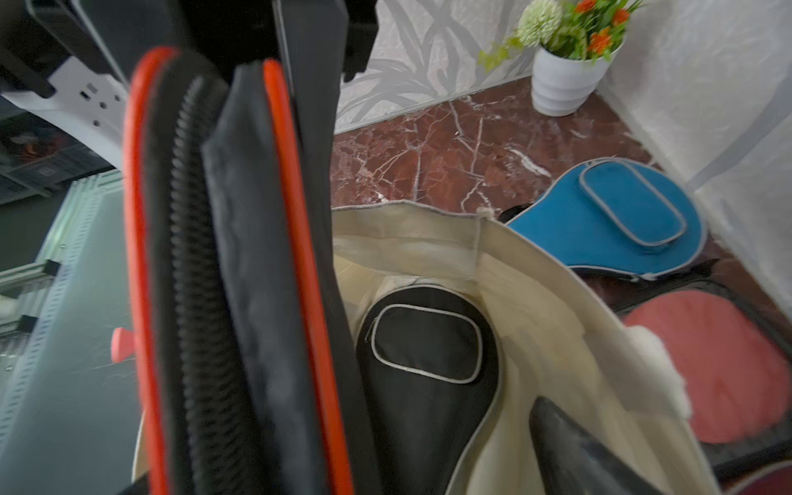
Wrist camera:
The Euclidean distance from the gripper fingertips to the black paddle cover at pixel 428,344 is 296 mm.
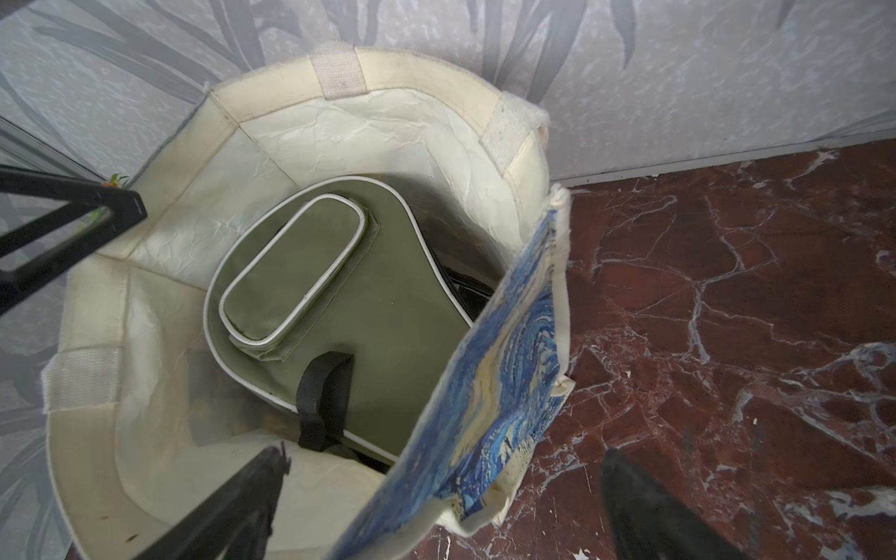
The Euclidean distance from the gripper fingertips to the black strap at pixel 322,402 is 154 mm.
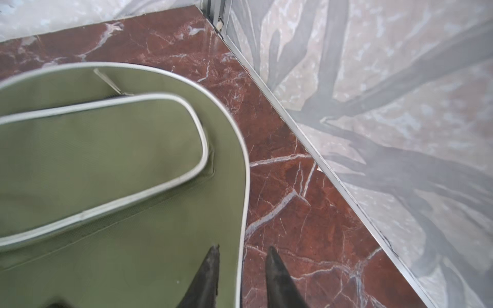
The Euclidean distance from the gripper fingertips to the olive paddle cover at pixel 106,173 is 115 mm.
